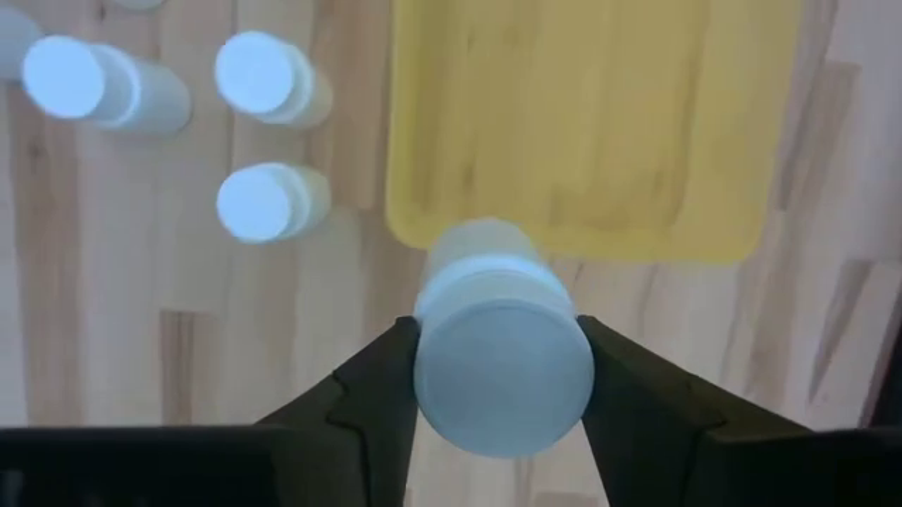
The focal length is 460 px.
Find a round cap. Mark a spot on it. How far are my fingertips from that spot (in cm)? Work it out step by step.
Where the fingertips would meet: at (496, 333), depth ≈ 10.9 cm
Round cap: at (255, 64), depth ≈ 20.3 cm
Forward = object depth - fingertip depth = 20.3 - 10.9 = 9.4 cm
Right of the fingertips ≈ -9.8 cm
Down from the fingertips ≈ -10.4 cm
Total distance = √(forward² + right² + down²) = √(9.4² + (-9.8)² + (-10.4)²) = 17.1 cm
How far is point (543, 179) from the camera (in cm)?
28.4
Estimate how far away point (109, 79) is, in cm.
20.7
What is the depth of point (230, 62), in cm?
20.3
